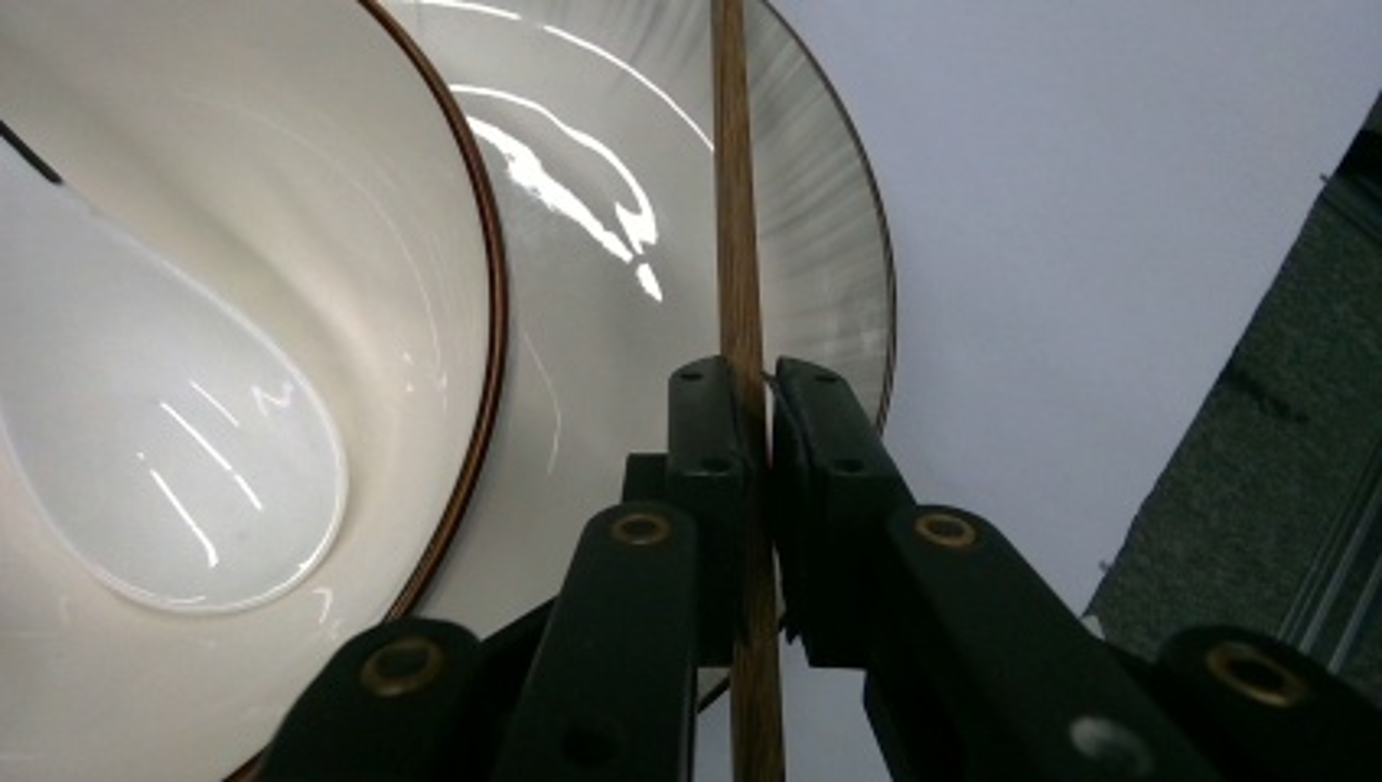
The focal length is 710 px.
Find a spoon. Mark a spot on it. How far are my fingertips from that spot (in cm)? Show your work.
Where the fingertips would meet: pixel (745, 431), depth: about 11.2 cm
Spoon: pixel (164, 457), depth: about 10.9 cm
Ahead = object depth - fingertip depth = 10.9 - 11.2 = -0.3 cm
Right of the fingertips: about -9.0 cm
Down from the fingertips: about 0.4 cm
Straight-line distance = sqrt(ahead^2 + right^2 + down^2) = sqrt((-0.3)^2 + (-9.0)^2 + 0.4^2) = 9.0 cm
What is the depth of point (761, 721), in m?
0.088
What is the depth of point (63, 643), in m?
0.113
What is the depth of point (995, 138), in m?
0.175
